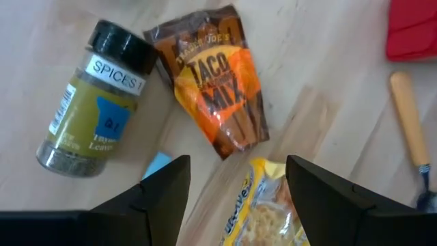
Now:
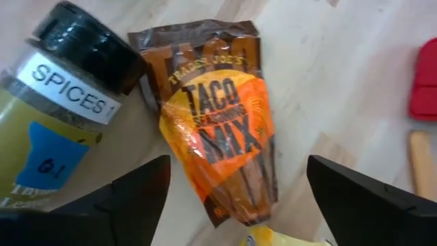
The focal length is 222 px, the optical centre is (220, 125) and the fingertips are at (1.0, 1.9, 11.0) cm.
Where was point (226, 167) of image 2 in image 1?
[222, 114]
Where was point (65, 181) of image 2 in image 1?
[120, 134]
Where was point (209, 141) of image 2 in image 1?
[210, 99]
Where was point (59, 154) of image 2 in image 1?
[114, 115]
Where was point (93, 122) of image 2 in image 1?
[130, 94]
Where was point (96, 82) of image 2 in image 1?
[129, 67]
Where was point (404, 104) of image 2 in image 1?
[382, 50]
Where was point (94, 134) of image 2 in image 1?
[132, 102]
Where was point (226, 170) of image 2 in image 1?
[222, 116]
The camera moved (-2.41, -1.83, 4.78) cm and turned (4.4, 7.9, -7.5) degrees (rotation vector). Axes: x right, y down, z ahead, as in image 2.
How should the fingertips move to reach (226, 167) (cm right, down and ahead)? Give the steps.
Match in image 1: (222, 114)
Lens distortion: small
With the camera's turn undone = (222, 114) rotated by (-4.4, -7.9, 7.5) degrees = (192, 129)
Disparity in y = 129 − 167 = -38 px
Pixels from centre = 129 − 125 = 4 px
Depth = (focal length × move down − pixels from centre × move ahead) / disparity = (222 × (-1.83) − 4 × 4.78) / (-38) = (-406.26 − 19.12) / (-38) = -425.38 / (-38) = 11.2 cm
Right of the camera = (x − centre x) × depth / focal length = (226 − 220) × 11.2 / 222 = 0.3 cm
Down from the camera = (y − centre y) × depth / focal length = (167 − 125) × 11.2 / 222 = 2.1 cm
Offset = (right, down, depth) − fingertips = (0.3, 2.1, 11.2) − (1.0, 1.9, 11.0) = (-0.7, 0.2, 0.2) cm
If I closed now, would that point be between the fingertips? yes
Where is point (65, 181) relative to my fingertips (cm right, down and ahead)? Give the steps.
Match in image 1: (120, 134)
Lens distortion: small
With the camera's turn undone = (120, 134) rotated by (-4.4, -7.9, 7.5) degrees = (79, 136)
Disparity in y = 136 − 181 = -45 px
Pixels from centre = 136 − 125 = 11 px
Depth = (focal length × move down − pixels from centre × move ahead) / disparity = (222 × (-1.83) − 11 × 4.78) / (-45) = (-406.26 − 52.58) / (-45) = -458.84 / (-45) = 10.2 cm
Right of the camera = (x − centre x) × depth / focal length = (65 − 220) × 10.2 / 222 = -7.1 cm
Down from the camera = (y − centre y) × depth / focal length = (181 − 125) × 10.2 / 222 = 2.6 cm
Offset = (right, down, depth) − fingertips = (-7.1, 2.6, 10.2) − (1.0, 1.9, 11.0) = (-8.1, 0.7, -0.8) cm
If I closed now, would that point be between the fingertips? no
